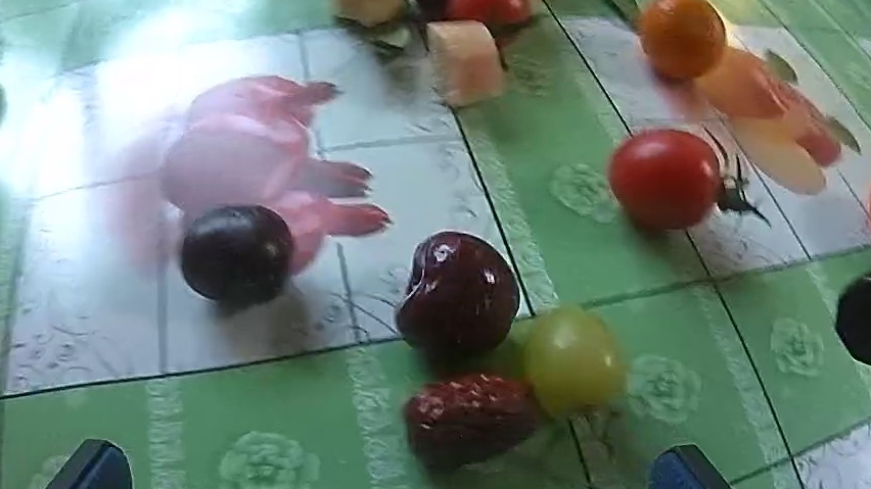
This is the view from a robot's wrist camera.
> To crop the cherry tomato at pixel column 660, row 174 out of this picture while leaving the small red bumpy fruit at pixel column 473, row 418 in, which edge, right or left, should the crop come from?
right
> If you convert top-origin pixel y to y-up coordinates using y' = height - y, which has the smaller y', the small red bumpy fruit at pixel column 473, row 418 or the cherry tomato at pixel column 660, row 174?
the small red bumpy fruit
